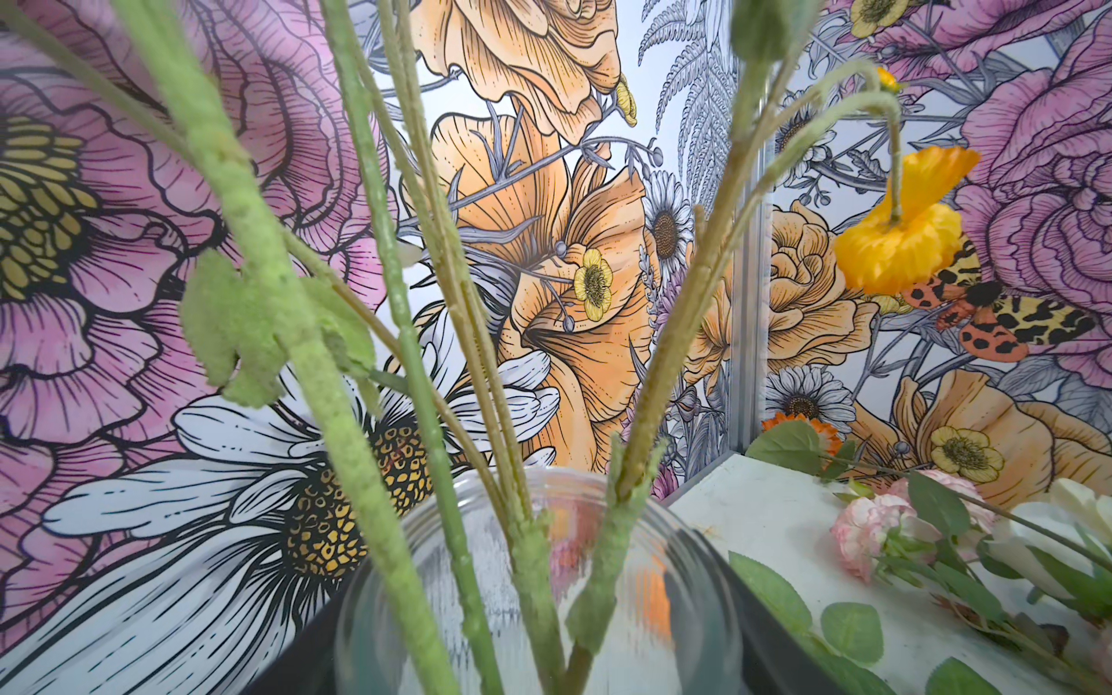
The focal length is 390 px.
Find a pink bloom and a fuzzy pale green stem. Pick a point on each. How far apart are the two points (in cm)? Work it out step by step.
Pink bloom: pixel (870, 517), depth ≈ 33.7 cm
Fuzzy pale green stem: pixel (411, 606), depth ≈ 6.7 cm
Gap across the image ≈ 32.3 cm
Depth gap = 33.7 - 6.7 = 27.0 cm
Straight-line distance = sqrt(gap across the image^2 + depth gap^2) = sqrt(32.3^2 + 27.0^2) = 42.1 cm
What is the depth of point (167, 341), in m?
0.181
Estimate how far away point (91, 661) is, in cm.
16.9
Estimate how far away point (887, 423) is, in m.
0.513
